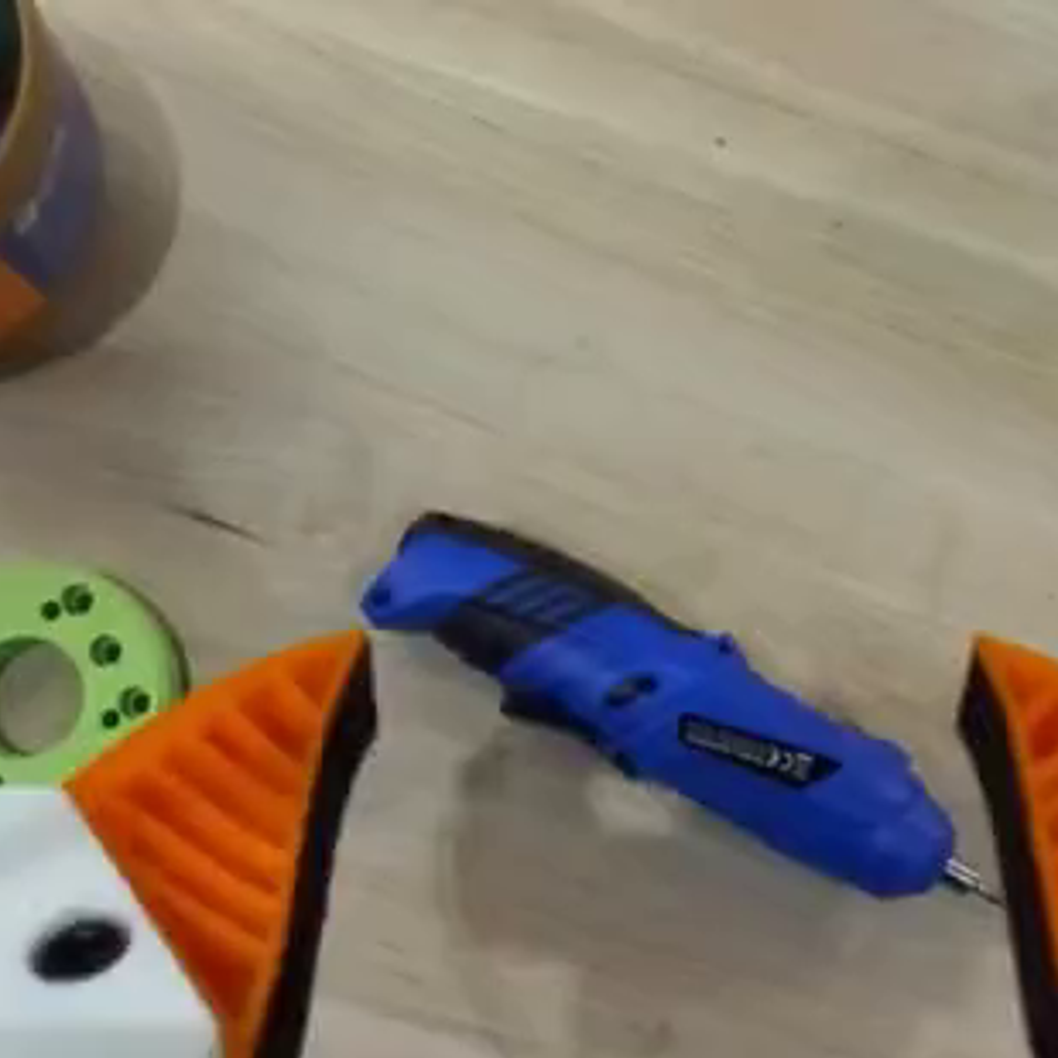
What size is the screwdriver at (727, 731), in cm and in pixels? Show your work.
Actual size ≈ 19.9 cm
Edge pixels: (390, 558), (956, 849)
Apparent size = √((956 − 390)² + (849 − 558)²) = 636 px
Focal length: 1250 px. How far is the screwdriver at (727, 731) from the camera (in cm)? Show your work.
Depth = focal length × actual size / apparent size = 1250 × 19.9 / 636 = 39.1 cm
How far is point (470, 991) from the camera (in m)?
0.411
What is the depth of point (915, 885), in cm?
39.0
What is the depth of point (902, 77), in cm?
46.6
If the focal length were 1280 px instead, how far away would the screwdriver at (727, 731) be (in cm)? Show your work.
Depth = focal length × actual size / apparent size = 1280 × 19.9 / 636 = 40.1 cm
